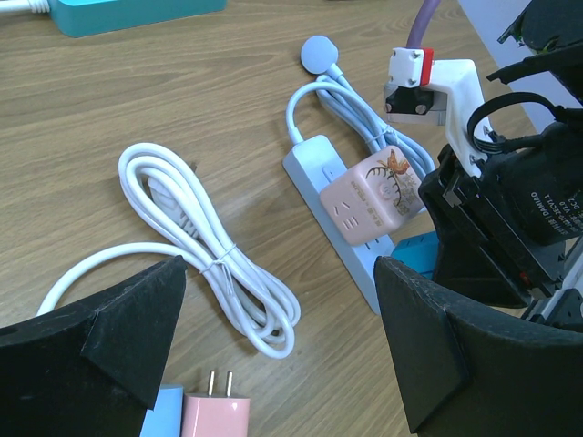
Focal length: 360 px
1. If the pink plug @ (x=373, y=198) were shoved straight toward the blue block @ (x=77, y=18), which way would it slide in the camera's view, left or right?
left
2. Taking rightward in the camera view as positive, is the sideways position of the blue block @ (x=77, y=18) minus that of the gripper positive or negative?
negative
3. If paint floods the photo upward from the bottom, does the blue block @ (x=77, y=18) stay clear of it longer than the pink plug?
yes
